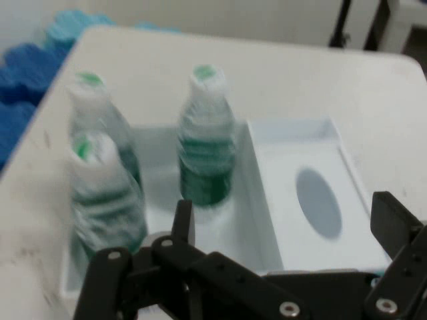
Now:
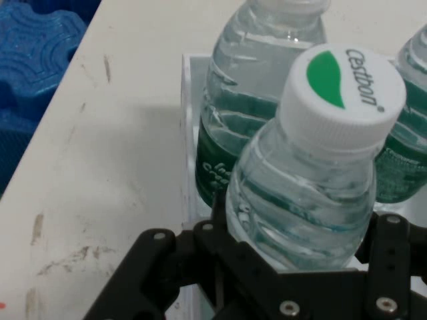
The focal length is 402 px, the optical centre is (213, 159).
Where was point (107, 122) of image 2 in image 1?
[44, 173]
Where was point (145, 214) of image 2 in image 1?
[65, 228]
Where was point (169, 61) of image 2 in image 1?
hidden
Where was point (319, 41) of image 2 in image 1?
[117, 120]
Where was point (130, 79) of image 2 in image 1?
[62, 144]
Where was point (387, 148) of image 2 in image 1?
[190, 171]
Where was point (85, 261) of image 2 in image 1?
[24, 258]
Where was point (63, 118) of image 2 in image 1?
[15, 173]
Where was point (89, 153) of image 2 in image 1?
[31, 193]
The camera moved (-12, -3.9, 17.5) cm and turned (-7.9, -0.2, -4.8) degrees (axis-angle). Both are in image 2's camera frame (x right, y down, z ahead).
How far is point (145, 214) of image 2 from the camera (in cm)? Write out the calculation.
In image 1: (65, 228)
Lens distortion: small
With the camera's turn undone = (65, 228) rotated by (7.9, 0.2, 4.8) degrees = (65, 160)
Shift in x = 65 - 145 = -80 px
Pixels from centre = 65 - 213 = -148 px
Depth = (focal length * move right - pixels from centre * move ahead) / shift = (402 * (-12) - (-148) * 17.5) / (-80) = (-4824 - (-2590)) / (-80) = -2234 / (-80) = 27.9 cm
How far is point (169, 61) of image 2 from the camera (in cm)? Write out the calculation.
In image 1: hidden, so can't triangulate
Depth by eye ~ 37.5 cm
